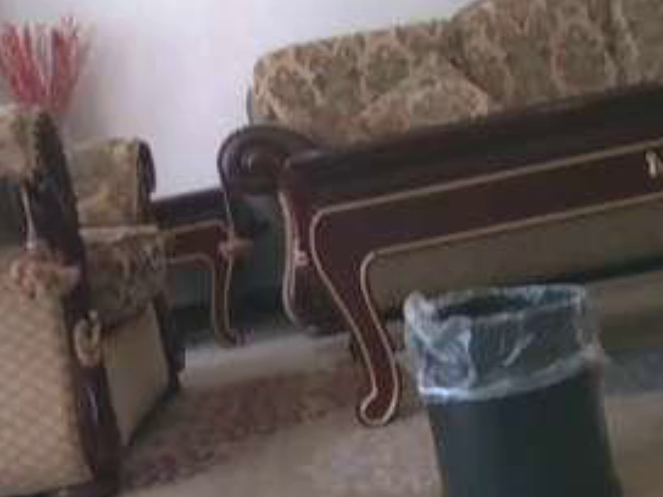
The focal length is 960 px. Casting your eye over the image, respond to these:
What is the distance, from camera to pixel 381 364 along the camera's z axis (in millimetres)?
1721

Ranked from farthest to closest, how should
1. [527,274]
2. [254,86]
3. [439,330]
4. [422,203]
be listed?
[254,86] > [527,274] > [422,203] > [439,330]

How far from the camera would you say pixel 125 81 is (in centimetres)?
370.0

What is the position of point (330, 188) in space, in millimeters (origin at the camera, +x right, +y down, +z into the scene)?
(-5, -102, 1704)

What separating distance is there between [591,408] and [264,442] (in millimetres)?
783

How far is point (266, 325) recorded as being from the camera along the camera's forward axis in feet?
10.953

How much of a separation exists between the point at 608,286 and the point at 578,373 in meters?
1.754

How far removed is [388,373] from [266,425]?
0.309m

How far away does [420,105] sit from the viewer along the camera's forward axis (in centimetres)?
323.1

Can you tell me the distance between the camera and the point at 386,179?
5.585 ft

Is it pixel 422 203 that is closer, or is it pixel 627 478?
pixel 627 478

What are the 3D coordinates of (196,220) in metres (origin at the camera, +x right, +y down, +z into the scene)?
(-0.417, -0.083, 2.929)

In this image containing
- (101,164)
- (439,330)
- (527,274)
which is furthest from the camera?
(527,274)

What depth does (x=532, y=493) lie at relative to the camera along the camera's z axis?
1121mm

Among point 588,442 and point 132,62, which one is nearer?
point 588,442

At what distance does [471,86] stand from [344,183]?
5.755 ft

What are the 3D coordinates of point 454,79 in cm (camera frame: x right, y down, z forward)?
(40.8, -56.6, 332.9)

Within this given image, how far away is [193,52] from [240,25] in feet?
0.666

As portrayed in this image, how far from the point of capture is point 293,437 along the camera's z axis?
1.767 metres

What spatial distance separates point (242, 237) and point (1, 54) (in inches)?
47.78

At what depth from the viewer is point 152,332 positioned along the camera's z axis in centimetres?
217.6

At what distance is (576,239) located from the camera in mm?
2777

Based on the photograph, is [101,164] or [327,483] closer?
[327,483]
